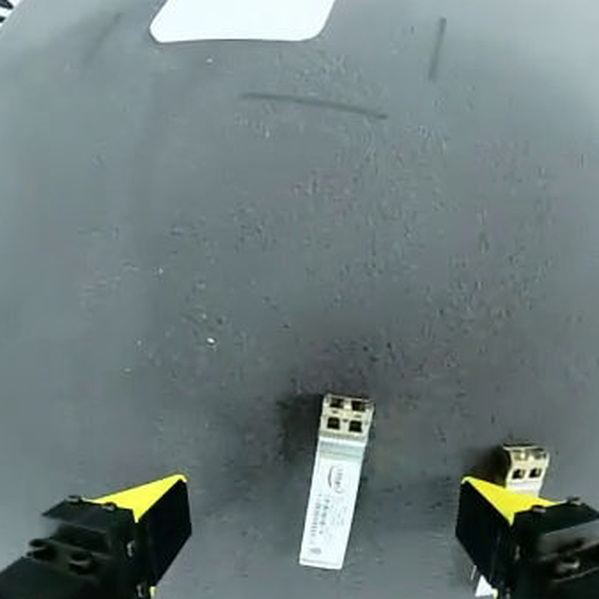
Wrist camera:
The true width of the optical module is 1.4 centimetres.
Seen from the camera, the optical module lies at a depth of 10.5 centimetres.
